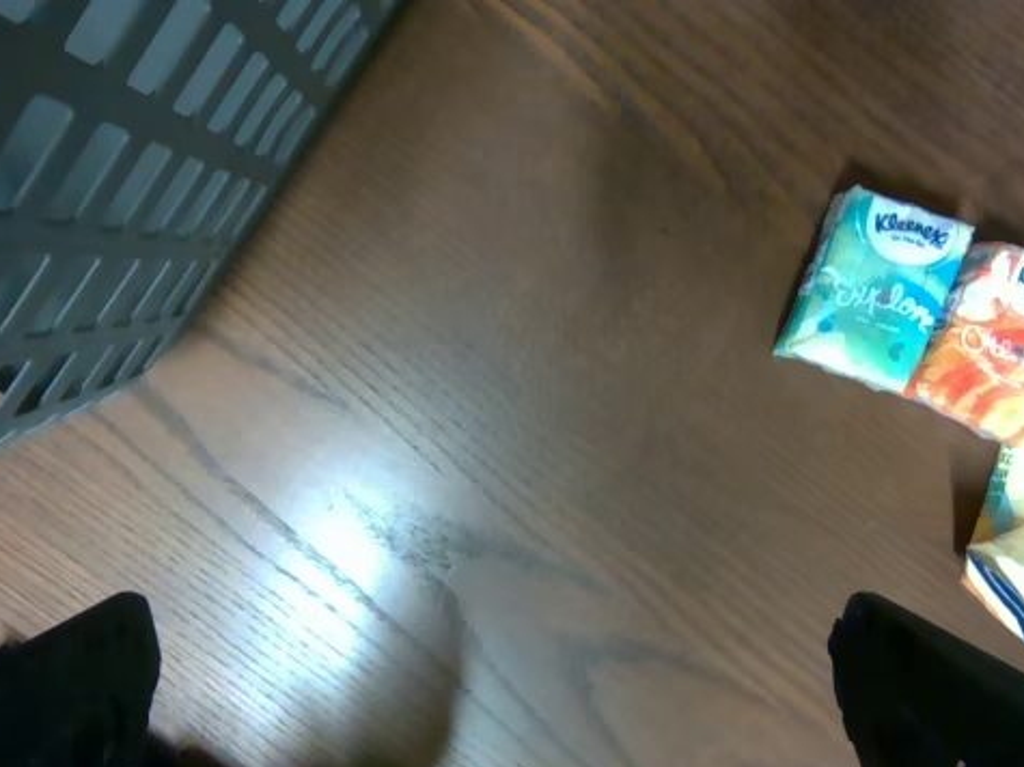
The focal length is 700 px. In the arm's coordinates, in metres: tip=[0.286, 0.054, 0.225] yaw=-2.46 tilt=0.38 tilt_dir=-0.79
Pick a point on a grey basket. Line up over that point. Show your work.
Grey basket: pixel (9, 216)
Where the gripper would land: (503, 424)
Gap right in the image ≈ -0.109 m
Gap up in the image ≈ 0.067 m
Image right, in the arm's axes = (cos(yaw), sin(yaw)) = (cos(-2.46), sin(-2.46)) = (-0.777, -0.630)
Image up, in the arm's axes = (-sin(yaw), cos(yaw)) = (0.630, -0.777)
Move = gap right · image right + gap up · image up = -0.109 · (-0.777, -0.630) + 0.067 · (0.630, -0.777) = (0.127, 0.017) m
New position = tip + move = (0.286, 0.054) + (0.127, 0.017) = (0.413, 0.071) m
Distance to move = √(0.127² + 0.017²) = 0.128 m
Lined up already (within 0.02 m)? 0.128 ≥ 0.02, so no
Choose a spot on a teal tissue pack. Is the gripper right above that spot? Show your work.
Teal tissue pack: pixel (872, 291)
Where the gripper would land: (503, 424)
Gap right in the image ≈ 0.150 m
Gap up in the image ≈ 0.061 m
Image right, in the arm's axes = (cos(yaw), sin(yaw)) = (cos(-2.46), sin(-2.46)) = (-0.777, -0.630)
Image up, in the arm's axes = (-sin(yaw), cos(yaw)) = (0.630, -0.777)
Move = gap right · image right + gap up · image up = 0.150 · (-0.777, -0.630) + 0.061 · (0.630, -0.777) = (-0.078, -0.142) m
New position = tip + move = (0.286, 0.054) + (-0.078, -0.142) = (0.208, -0.088) m
Distance to move = √((-0.078)² + (-0.142)²) = 0.162 m
Lined up (within 0.02 m)? 0.162 ≥ 0.02, so no
